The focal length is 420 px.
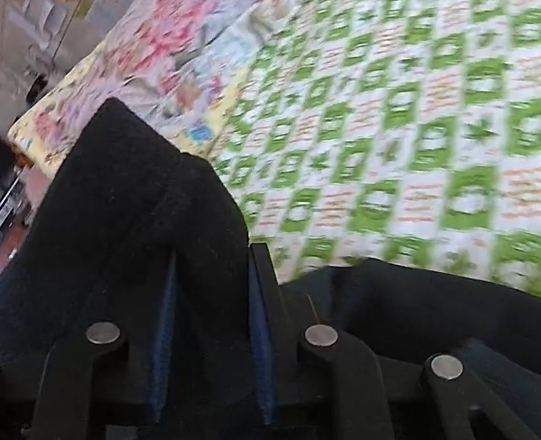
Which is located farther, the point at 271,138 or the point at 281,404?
the point at 271,138

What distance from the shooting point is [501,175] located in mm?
238

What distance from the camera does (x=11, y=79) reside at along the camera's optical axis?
94.79 inches

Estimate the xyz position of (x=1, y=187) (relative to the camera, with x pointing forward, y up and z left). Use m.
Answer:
(2.379, 0.159, 1.778)

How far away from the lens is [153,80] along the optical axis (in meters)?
0.527

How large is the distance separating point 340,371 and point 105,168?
0.260 feet

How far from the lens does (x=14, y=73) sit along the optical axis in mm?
2413

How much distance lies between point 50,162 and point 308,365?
2.086 feet

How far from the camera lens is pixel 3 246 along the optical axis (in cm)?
228.8

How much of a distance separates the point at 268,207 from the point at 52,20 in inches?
67.09

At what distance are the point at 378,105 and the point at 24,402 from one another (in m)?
0.352

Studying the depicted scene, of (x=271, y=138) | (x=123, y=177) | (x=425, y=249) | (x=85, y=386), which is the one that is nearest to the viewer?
(x=85, y=386)

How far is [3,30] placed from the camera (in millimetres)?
1870

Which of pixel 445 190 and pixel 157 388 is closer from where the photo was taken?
pixel 157 388

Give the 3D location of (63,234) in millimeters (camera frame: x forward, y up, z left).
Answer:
(99, -5, 53)

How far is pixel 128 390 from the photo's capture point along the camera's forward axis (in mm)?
69

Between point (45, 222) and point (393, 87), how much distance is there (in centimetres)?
32.5

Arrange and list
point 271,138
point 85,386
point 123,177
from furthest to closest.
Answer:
point 271,138 > point 123,177 > point 85,386

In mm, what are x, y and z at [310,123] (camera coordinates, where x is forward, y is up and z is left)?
(423, 98, -42)

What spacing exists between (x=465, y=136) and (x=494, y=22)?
115 mm

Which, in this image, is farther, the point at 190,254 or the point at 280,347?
the point at 190,254

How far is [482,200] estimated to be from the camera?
0.242 metres

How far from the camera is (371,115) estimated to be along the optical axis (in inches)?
14.18
